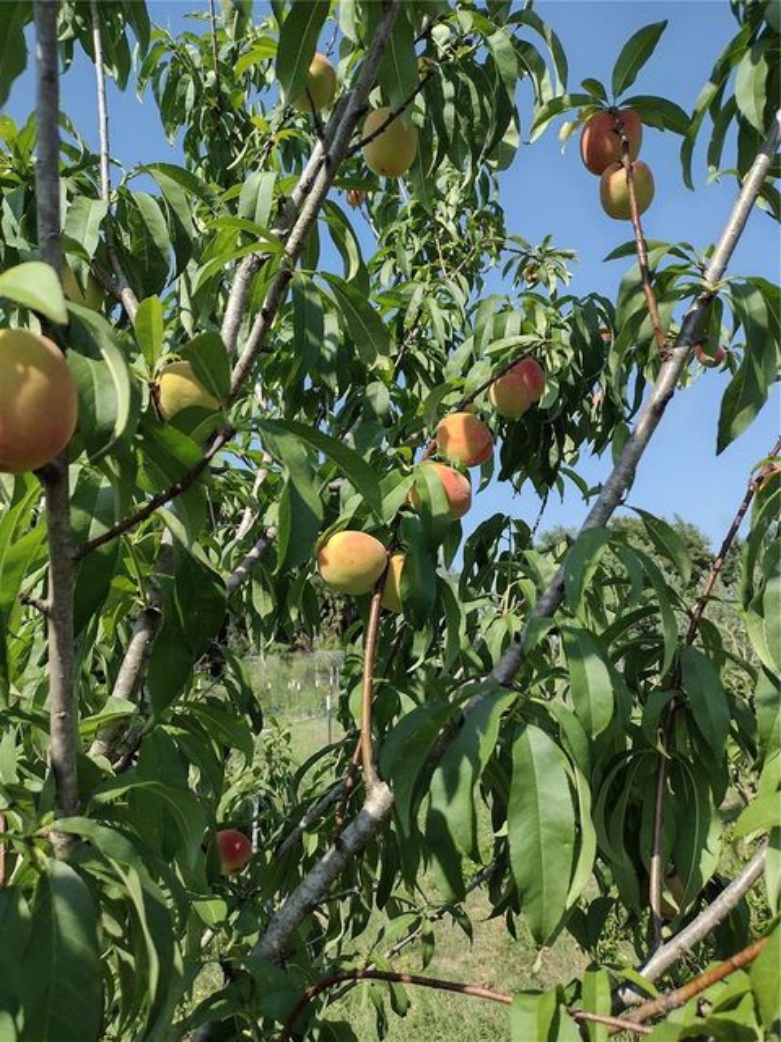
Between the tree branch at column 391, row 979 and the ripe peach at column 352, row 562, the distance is 36.7cm.
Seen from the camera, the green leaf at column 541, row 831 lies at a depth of 89.9cm.
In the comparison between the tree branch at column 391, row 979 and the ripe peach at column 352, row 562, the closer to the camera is the tree branch.
